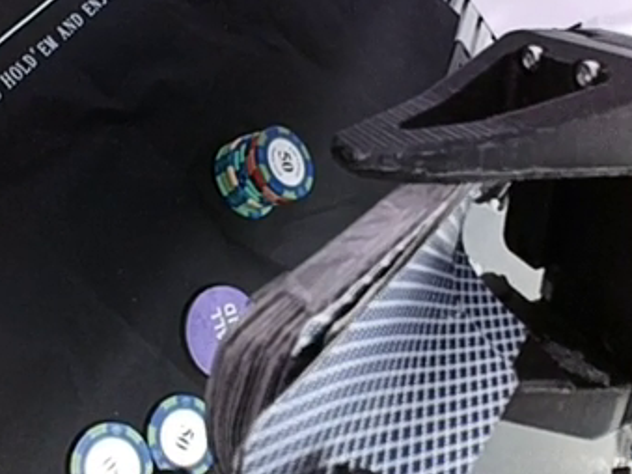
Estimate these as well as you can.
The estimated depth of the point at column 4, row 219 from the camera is 9.4 inches.
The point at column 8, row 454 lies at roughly 8.5 inches from the camera.
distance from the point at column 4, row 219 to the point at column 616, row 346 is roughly 8.9 inches
